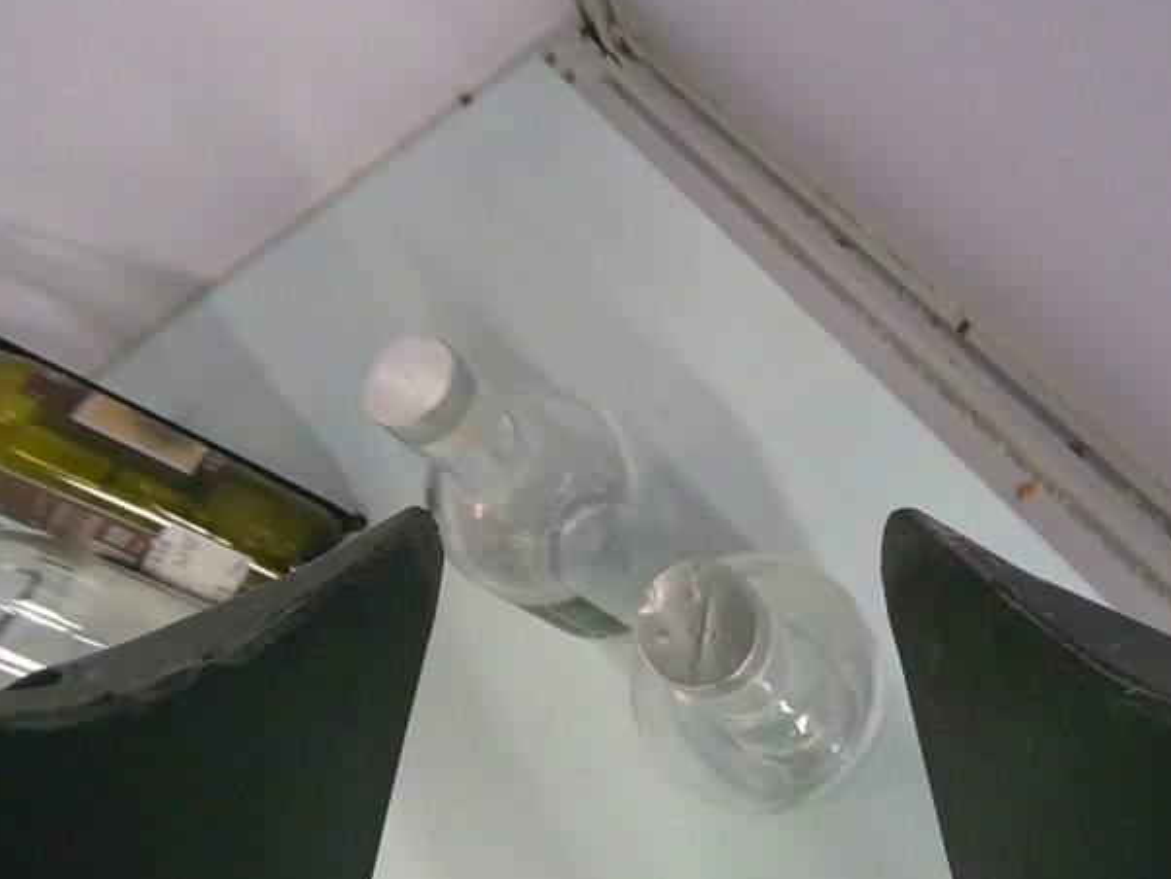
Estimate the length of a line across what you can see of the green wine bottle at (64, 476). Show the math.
Actual size ≈ 7.2 cm
Edge pixels: (42, 530), (100, 394)
Size in pixels = √((100 − 42)² + (530 − 394)²) = 148 px
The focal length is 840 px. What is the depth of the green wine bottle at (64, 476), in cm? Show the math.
Depth = focal length × actual size / size in pixels = 840 × 7.2 / 148 = 40.9 cm
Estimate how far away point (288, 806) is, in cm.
9.2
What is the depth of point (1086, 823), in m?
0.077
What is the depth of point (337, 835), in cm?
10.6
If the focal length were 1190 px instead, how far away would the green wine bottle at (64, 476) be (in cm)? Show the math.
Depth = focal length × actual size / size in pixels = 1190 × 7.2 / 148 = 57.9 cm
